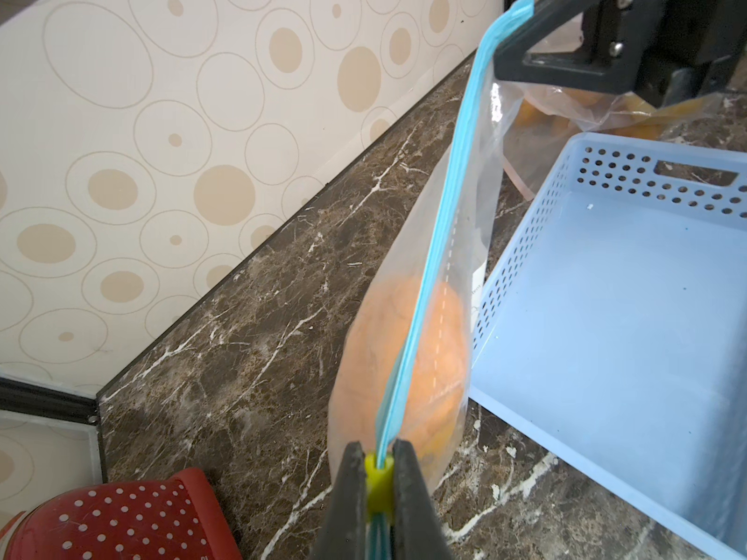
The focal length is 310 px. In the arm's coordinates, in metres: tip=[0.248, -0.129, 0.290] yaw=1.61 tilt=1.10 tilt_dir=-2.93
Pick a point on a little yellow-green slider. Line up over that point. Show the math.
Little yellow-green slider: at (377, 484)
Where the gripper would land: (378, 456)
Offset right in the picture ≈ 0.005 m
Offset up in the picture ≈ -0.007 m
Picture right, in the arm's axes = (cos(yaw), sin(yaw)) = (cos(1.61), sin(1.61)) = (-0.039, 0.999)
Picture up, in the arm's axes = (-sin(yaw), cos(yaw)) = (-0.999, -0.039)
Move = offset right × picture right + offset up × picture up = 0.005 × (-0.039, 0.999) + (-0.007) × (-0.999, -0.039) = (0.007, 0.005) m
New position = tip + move = (0.248, -0.129) + (0.007, 0.005) = (0.255, -0.124) m
Distance to move = √(0.007² + 0.005²) = 0.009 m
Already lined up (within 0.02 m)? 0.009 < 0.02, so yes
